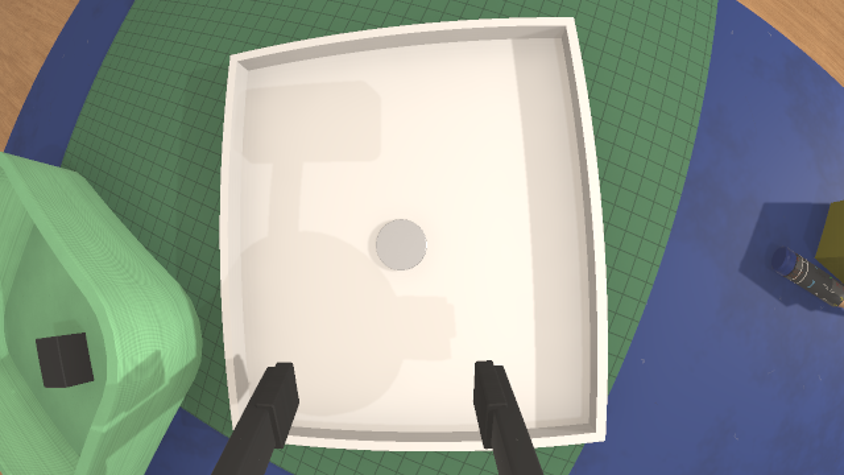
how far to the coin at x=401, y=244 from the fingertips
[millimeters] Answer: 75 mm from the fingertips.
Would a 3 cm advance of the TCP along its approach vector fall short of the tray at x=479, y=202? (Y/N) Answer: Y
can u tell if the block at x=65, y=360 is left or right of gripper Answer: That's left.
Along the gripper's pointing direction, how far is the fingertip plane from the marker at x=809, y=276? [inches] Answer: 1.0 in.
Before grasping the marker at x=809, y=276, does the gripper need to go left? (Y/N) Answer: N
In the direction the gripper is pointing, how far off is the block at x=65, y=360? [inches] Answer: Close to 2.2 in.
